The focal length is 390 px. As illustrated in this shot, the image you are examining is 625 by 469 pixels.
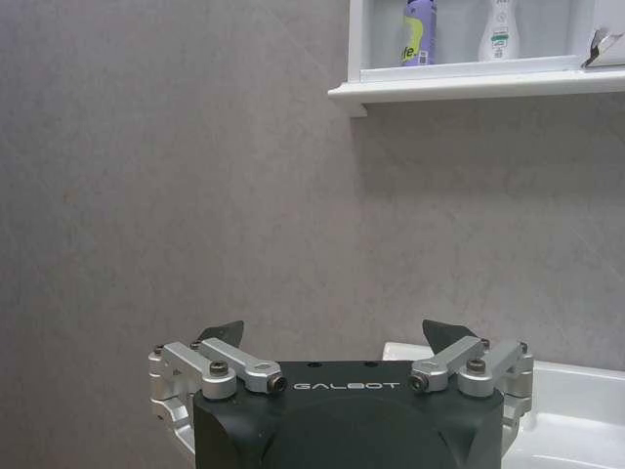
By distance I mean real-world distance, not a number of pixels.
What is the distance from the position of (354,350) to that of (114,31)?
75.7 centimetres

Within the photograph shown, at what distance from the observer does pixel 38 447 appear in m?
0.947

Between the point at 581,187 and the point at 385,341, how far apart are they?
36.8cm

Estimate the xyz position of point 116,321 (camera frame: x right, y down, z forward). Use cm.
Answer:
(-42.6, 17.8, 82.2)

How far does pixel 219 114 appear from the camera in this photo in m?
0.694

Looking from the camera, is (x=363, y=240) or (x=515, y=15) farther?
(x=363, y=240)

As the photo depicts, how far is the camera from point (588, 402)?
527 millimetres

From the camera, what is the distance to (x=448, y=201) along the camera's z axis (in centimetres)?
58.4

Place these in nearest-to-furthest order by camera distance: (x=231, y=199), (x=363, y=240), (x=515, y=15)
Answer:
(x=515, y=15) → (x=363, y=240) → (x=231, y=199)

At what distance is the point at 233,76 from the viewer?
0.678 meters

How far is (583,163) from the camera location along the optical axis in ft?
1.718

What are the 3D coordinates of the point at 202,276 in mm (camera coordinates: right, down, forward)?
(-216, 70, 742)

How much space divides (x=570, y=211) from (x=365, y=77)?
13.49 inches

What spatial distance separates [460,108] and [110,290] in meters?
0.762

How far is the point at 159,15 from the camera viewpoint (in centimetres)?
70.7

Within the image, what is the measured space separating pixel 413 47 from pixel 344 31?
0.152 m

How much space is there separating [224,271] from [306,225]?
0.188 meters

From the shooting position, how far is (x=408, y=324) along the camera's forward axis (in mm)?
625

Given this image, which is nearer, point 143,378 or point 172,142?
point 172,142

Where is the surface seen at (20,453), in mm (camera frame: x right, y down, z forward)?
(-748, 546, 970)

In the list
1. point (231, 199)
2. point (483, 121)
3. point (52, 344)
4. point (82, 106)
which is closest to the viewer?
point (483, 121)

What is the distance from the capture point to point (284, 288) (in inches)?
27.14

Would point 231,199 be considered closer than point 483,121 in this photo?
No
